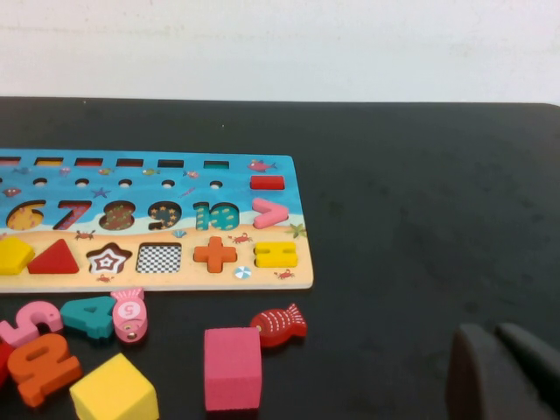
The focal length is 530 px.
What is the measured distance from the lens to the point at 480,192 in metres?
0.463

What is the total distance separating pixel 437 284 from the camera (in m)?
0.375

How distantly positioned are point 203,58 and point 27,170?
8.21 inches

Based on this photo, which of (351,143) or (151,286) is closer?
(151,286)

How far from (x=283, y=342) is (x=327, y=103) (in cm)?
32.1

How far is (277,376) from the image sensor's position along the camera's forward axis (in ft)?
1.023

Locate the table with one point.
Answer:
(420, 219)

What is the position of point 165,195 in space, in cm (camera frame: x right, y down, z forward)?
(-8.4, -1.6, 41.5)

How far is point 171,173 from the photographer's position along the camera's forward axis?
1.442 feet

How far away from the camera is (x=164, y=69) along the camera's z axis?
0.547m

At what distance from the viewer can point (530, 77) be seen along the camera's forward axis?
595 mm

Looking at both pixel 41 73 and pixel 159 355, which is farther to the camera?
pixel 41 73

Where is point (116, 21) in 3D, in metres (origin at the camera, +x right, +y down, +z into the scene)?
(-0.149, -0.186, 0.509)

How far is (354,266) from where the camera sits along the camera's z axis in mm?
382

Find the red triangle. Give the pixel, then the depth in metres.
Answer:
(52, 257), 0.355 metres

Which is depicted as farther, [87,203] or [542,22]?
[542,22]

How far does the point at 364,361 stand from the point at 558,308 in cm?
14.8

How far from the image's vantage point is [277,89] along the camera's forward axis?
0.574 metres

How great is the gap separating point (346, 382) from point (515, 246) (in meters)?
0.189
